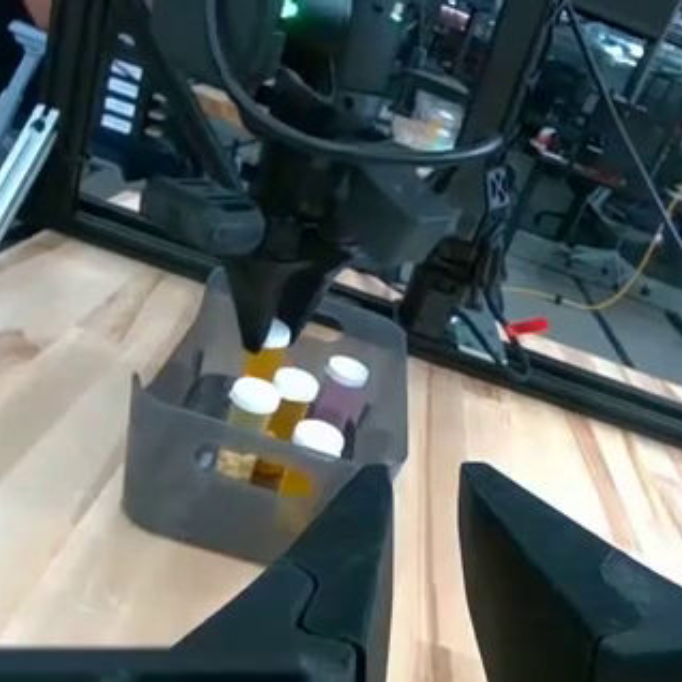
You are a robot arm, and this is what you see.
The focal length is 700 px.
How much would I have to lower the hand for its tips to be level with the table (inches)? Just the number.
7.8

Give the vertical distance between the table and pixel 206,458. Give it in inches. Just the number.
2.2

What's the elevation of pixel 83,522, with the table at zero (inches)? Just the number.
0.0

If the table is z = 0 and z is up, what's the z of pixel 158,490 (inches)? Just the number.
1.1

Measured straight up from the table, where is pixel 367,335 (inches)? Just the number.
2.5

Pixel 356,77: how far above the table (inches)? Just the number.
9.1

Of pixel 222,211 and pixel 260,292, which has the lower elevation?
pixel 260,292

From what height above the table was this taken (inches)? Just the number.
10.2

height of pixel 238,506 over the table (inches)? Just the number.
1.4

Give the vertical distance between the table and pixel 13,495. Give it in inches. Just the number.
0.0

